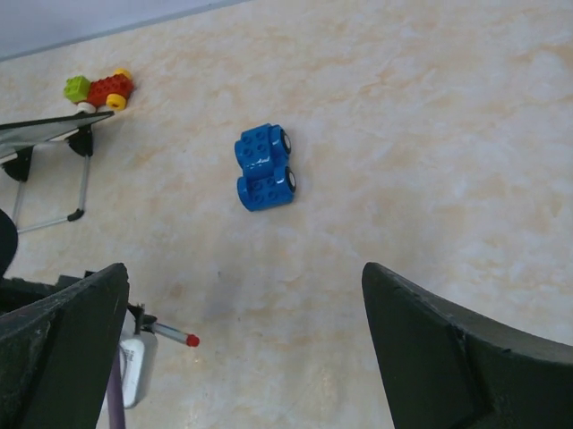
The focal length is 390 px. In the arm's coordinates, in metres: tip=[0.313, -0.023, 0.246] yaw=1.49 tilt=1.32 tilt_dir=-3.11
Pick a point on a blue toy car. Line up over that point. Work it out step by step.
Blue toy car: pixel (262, 147)
Going straight down, the gripper lands at: (358, 338)
Offset right in the image ≈ -0.071 m
Offset up in the image ≈ 0.195 m
Image right, in the arm's axes = (cos(yaw), sin(yaw)) = (cos(1.49), sin(1.49)) = (0.081, 0.997)
Image up, in the arm's axes = (-sin(yaw), cos(yaw)) = (-0.997, 0.081)
Move = offset right * image right + offset up * image up = -0.071 * (0.081, 0.997) + 0.195 * (-0.997, 0.081) = (-0.200, -0.055) m
New position = tip + move = (0.313, -0.023) + (-0.200, -0.055) = (0.113, -0.078) m
Distance to move = sqrt((-0.200)^2 + (-0.055)^2) = 0.207 m
Lined up before moving (within 0.02 m)? 0.207 >= 0.02, so no
